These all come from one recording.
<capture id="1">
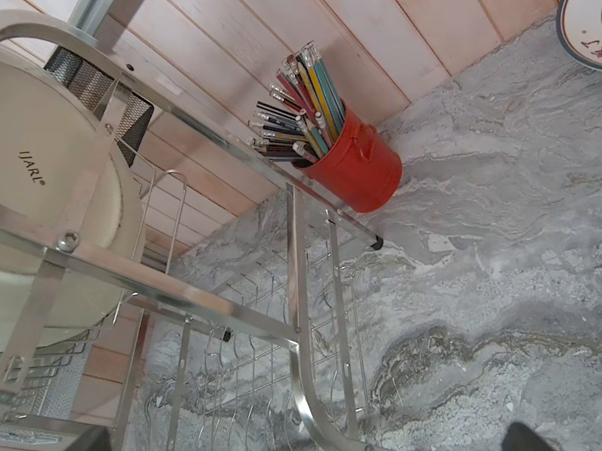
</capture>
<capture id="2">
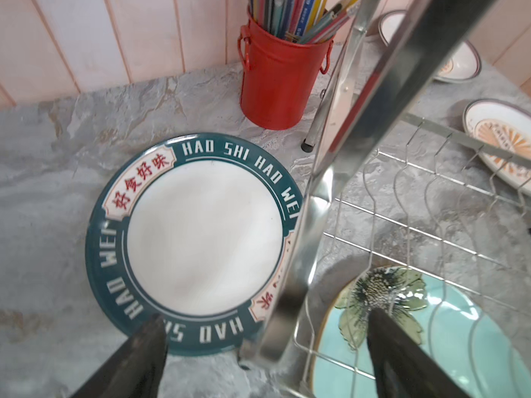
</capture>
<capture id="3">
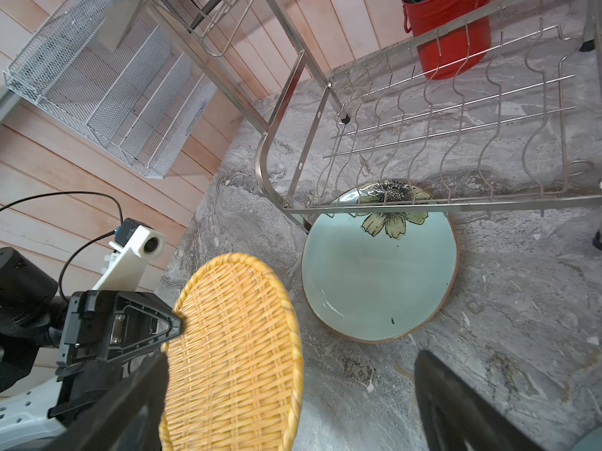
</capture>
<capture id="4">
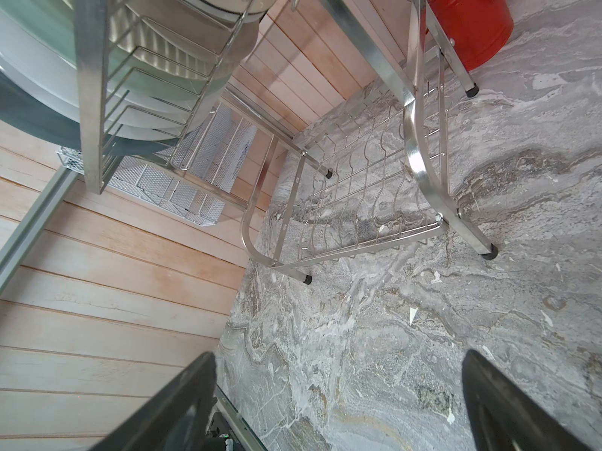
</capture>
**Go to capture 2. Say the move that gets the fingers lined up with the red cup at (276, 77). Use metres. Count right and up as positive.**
(+0.015, +0.055)

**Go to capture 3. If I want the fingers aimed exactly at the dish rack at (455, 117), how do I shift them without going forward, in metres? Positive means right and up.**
(+0.234, +0.052)

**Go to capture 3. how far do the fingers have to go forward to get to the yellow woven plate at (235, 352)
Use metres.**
0.084

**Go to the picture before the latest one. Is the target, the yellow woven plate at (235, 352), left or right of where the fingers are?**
left

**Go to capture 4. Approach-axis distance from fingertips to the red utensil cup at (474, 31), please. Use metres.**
0.345

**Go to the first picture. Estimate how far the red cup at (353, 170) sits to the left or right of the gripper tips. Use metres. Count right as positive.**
+0.063

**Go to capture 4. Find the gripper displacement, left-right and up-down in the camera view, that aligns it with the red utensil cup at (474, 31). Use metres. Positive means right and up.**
(+0.189, +0.149)

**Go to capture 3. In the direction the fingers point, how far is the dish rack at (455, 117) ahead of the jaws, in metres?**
0.311

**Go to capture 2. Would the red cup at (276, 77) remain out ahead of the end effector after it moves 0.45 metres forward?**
Nope

